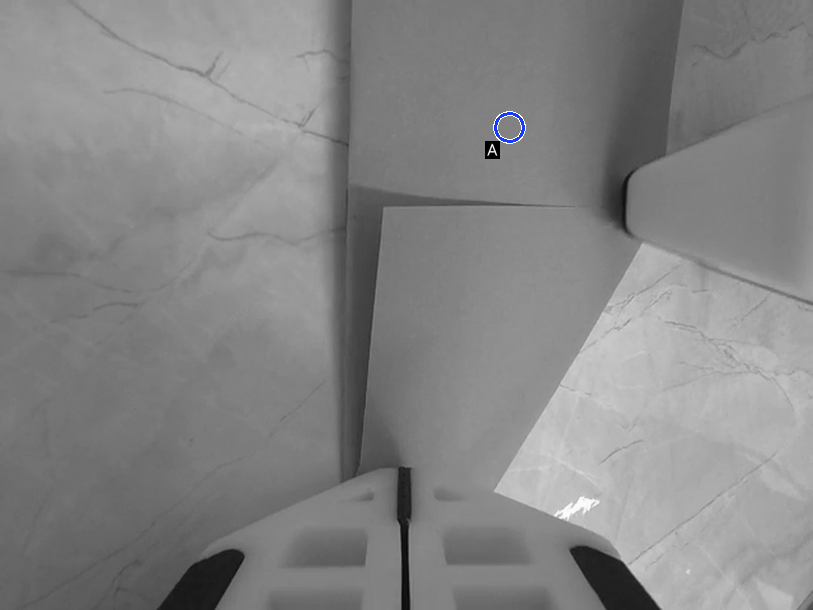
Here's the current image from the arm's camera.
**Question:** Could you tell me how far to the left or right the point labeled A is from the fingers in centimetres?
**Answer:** For the fingers to line up with the point labeled A, the hand should shift 2.1 centimeters right.

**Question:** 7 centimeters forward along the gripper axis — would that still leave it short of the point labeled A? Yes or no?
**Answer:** no

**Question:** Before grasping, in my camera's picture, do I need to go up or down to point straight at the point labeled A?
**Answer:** In the camera picture, the jaws need to travel toward the point labeled A by going up.

